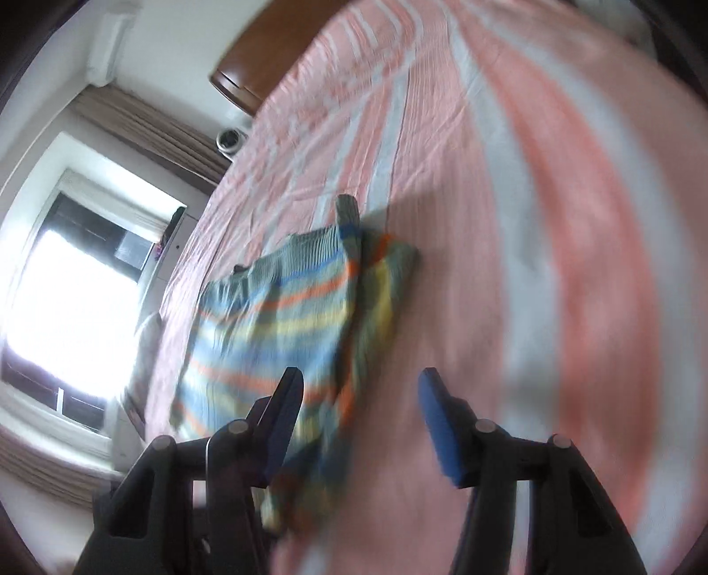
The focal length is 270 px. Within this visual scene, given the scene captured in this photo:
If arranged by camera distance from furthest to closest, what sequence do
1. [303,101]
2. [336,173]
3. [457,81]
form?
[303,101] → [336,173] → [457,81]

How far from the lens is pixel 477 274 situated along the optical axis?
0.138 metres

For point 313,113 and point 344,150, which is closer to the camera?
point 344,150

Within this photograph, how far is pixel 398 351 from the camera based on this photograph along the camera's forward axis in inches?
6.29

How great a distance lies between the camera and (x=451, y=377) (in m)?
0.132

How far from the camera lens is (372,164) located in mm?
260

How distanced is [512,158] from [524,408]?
147 mm

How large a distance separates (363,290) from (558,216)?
0.428 feet

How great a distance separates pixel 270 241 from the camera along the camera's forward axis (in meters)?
0.357

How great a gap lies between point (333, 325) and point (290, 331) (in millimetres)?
58

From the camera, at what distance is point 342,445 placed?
160 millimetres

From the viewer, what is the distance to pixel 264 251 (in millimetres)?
355

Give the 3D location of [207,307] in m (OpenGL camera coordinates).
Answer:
(-0.268, -0.006, -0.433)

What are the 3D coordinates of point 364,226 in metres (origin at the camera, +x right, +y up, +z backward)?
(0.005, 0.065, -0.221)

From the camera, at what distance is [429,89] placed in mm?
253

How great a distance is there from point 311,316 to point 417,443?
128mm

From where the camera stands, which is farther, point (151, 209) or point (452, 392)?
point (151, 209)
